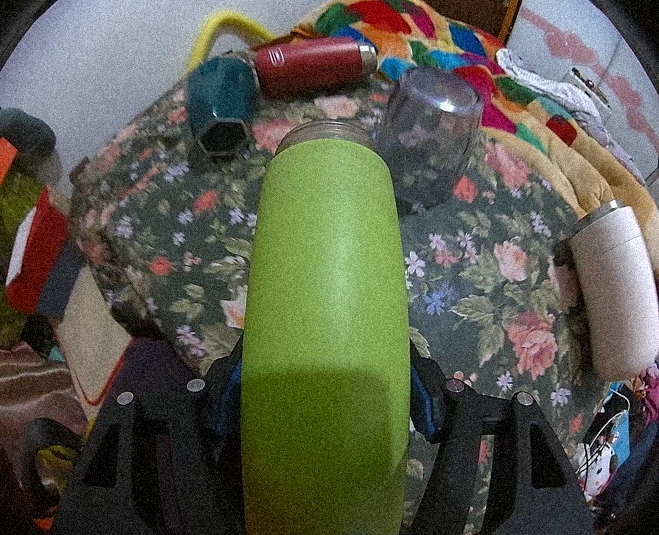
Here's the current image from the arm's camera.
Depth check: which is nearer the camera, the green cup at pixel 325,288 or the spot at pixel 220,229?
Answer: green cup at pixel 325,288
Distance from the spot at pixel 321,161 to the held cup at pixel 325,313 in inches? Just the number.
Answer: 2.2
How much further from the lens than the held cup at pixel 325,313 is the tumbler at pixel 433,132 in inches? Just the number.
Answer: 1.8
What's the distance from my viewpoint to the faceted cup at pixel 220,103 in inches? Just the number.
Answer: 6.1
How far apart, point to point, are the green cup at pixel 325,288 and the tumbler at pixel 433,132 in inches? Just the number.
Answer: 4.4
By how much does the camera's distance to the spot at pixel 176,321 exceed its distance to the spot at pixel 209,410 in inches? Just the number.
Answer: 3.5
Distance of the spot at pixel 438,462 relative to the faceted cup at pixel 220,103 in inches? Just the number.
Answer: 9.3
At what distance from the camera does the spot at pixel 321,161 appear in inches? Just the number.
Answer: 3.6
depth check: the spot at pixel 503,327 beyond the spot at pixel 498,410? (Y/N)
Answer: Y.
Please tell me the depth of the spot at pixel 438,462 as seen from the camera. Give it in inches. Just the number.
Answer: 1.8
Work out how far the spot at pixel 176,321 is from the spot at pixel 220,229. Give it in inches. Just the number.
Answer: 2.9
